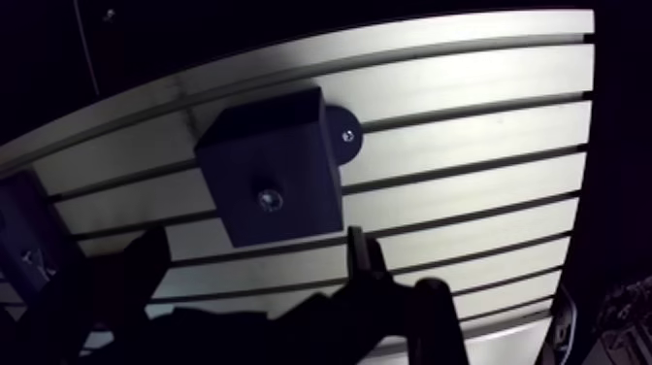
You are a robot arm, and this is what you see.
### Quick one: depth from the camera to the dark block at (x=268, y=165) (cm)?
Relative to the camera, the dark block at (x=268, y=165) sits at a depth of 20.9 cm.

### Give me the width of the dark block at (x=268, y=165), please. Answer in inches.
To grasp the dark block at (x=268, y=165), the gripper must open about 3.0 in.

